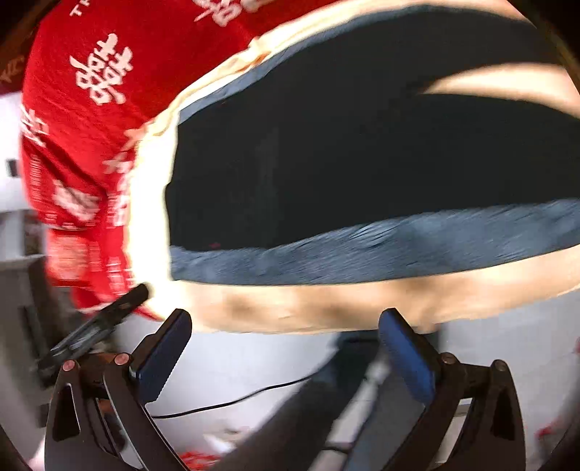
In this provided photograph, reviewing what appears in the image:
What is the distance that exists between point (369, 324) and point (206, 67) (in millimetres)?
561

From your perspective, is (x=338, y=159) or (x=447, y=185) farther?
(x=338, y=159)

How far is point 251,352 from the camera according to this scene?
1045 mm

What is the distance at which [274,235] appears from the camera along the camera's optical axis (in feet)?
0.88

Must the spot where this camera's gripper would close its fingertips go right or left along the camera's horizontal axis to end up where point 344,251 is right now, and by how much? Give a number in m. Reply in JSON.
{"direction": "right", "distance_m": 0.059}

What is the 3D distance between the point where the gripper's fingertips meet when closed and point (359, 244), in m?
0.12

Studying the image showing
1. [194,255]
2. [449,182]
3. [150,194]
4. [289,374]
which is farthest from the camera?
[289,374]

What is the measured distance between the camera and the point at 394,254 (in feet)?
0.66

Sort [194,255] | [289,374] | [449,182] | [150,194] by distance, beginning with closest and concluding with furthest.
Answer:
[449,182], [194,255], [150,194], [289,374]

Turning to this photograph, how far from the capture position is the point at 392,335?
96mm

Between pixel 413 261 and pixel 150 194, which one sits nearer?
pixel 413 261

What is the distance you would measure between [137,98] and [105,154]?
29.3 cm

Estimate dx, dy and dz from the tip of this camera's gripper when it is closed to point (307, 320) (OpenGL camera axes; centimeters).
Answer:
(2.8, -6.7, -17.1)

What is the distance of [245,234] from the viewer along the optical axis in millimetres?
293

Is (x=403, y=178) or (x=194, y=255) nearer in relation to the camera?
(x=403, y=178)

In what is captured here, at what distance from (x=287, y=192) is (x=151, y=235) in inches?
15.49

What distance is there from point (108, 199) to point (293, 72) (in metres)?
0.95

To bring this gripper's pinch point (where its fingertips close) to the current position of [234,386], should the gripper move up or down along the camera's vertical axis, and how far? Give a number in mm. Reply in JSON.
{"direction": "down", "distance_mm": 816}

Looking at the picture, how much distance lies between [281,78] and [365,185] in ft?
0.74

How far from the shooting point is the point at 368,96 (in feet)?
0.67

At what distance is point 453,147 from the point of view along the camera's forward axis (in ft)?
0.52

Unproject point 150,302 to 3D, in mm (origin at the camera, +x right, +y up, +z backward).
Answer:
(-357, -148, -501)

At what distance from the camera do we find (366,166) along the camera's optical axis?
209 mm

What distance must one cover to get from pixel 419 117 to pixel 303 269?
21.6 centimetres

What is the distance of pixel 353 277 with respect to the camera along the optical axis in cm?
23.1

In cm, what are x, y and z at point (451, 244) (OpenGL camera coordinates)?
(15.6, 0.2, -17.0)

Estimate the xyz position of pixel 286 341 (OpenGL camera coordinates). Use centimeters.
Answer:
(0.0, -42.4, -93.9)
